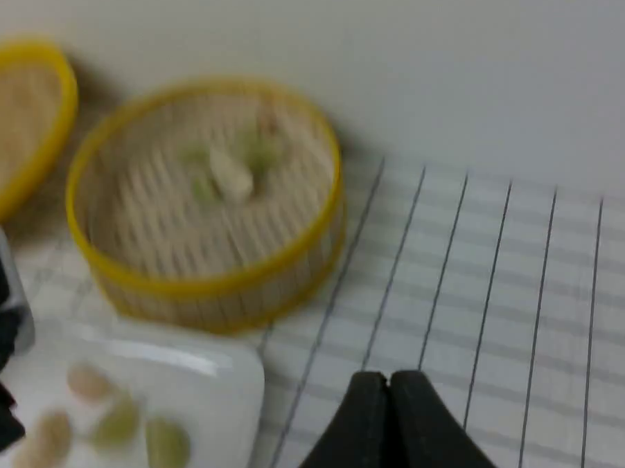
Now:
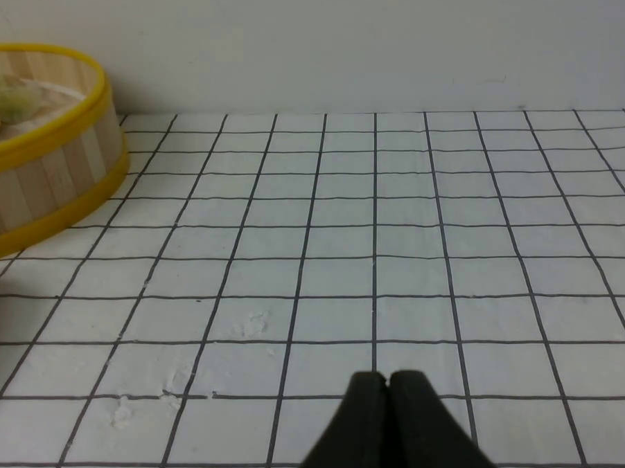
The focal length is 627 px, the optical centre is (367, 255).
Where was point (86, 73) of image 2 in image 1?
[322, 145]
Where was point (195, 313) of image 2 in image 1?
hidden
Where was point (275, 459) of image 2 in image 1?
out of view
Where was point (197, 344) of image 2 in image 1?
hidden
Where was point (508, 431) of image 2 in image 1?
out of view
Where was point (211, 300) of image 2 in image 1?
hidden
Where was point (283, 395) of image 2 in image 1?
out of view
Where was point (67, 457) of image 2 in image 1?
out of view
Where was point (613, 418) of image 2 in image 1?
out of view
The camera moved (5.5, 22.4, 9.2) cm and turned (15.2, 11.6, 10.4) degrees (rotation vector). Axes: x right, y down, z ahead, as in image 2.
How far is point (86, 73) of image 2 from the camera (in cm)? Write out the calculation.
In image 1: (322, 145)
Lens distortion: small
With the camera's turn undone = (322, 145) rotated by (-15.2, -11.6, -10.4) degrees = (187, 333)
Shift in y = 333 − 73 = 260 px
Pixels from centre = 333 − 255 = 78 px
Depth = (focal length × move down − pixels from centre × move ahead) / shift = (627 × 22.4 − 78 × 9.2) / 260 = (14044.8 − 717.6) / 260 = 13327.2 / 260 = 51.3 cm
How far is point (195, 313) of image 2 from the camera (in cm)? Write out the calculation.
In image 1: hidden, so can't triangulate
Estimated depth ≈ 37.9 cm
